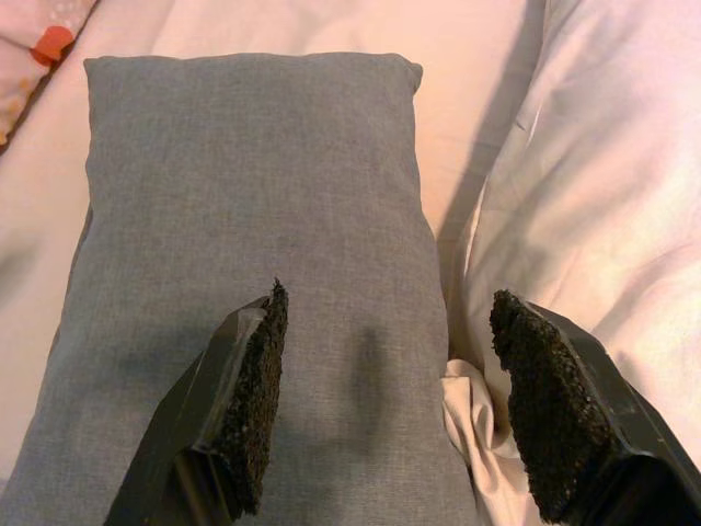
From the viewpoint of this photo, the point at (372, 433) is 194 mm away.
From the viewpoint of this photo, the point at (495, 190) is 301 mm away.
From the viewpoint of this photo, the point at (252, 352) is 85 mm away.
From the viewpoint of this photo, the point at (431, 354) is 220 mm away.
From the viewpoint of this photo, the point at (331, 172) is 253 mm away.
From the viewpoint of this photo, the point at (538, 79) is 330 mm away.
